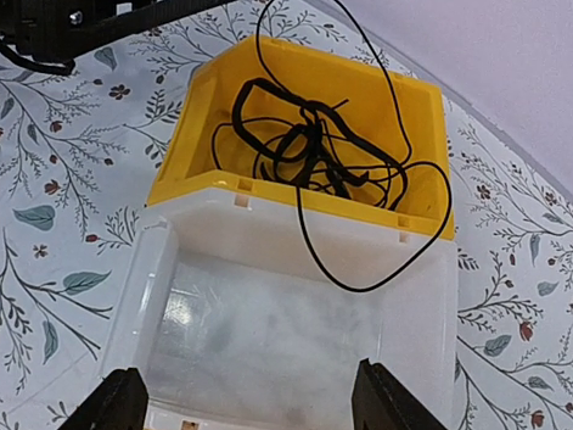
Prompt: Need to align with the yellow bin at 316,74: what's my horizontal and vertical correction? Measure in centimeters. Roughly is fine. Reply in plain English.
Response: Before approaching the yellow bin at 316,74, the arm must first move 5 cm right and 3 cm up.

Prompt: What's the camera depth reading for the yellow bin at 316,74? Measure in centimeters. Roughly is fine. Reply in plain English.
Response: Along the camera's viewing axis, the yellow bin at 316,74 is 28 cm out.

